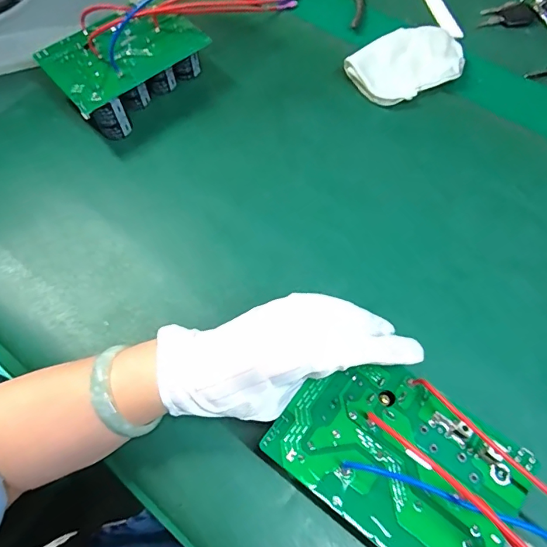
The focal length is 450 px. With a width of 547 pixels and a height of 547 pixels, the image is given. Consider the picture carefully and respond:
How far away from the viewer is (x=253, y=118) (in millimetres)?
508

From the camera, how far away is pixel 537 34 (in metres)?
0.565

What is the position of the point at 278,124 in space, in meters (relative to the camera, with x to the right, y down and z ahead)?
(0.006, -0.167, 0.506)

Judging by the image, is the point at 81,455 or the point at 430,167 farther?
the point at 430,167

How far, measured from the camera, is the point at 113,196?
47.7cm

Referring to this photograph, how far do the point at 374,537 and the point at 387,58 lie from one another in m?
0.485

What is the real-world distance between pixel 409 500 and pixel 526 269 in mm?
246

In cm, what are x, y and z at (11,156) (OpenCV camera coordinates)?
(-28.6, -12.7, 49.4)

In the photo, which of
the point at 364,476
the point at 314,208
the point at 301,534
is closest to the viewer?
the point at 364,476

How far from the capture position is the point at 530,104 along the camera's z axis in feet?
1.713

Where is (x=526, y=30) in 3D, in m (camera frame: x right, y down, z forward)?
(0.319, -0.307, 0.570)

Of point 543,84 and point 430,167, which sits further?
point 543,84

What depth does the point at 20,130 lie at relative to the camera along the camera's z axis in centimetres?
50.5

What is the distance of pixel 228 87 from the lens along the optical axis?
52.8 centimetres

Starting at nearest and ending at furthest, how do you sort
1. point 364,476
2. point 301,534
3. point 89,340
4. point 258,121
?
point 364,476 < point 301,534 < point 89,340 < point 258,121

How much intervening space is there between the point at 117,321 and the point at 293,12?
457 mm

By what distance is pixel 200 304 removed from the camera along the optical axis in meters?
0.427

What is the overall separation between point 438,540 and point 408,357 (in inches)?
4.56

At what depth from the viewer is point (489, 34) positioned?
0.571 m

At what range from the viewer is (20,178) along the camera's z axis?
0.485 metres

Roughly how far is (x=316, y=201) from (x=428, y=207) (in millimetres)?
114

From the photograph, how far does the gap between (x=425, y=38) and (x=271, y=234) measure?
306mm

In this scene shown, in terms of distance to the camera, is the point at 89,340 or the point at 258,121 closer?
the point at 89,340
